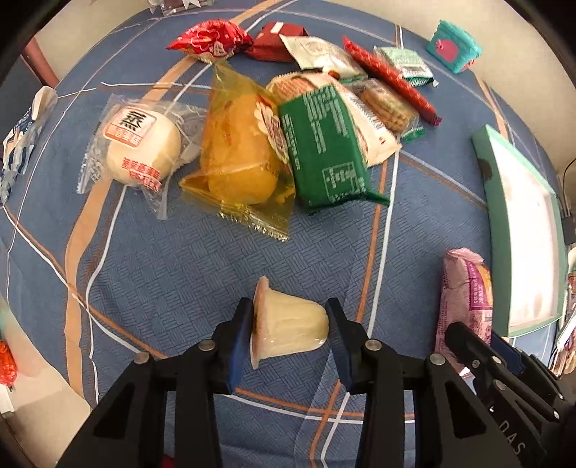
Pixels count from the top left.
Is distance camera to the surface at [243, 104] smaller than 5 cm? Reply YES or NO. NO
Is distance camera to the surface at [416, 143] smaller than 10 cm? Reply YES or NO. NO
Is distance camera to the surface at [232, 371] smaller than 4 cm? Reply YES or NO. NO
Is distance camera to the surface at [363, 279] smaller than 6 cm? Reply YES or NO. NO
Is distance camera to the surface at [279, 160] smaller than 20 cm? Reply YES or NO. YES
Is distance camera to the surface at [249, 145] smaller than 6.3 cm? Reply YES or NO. NO
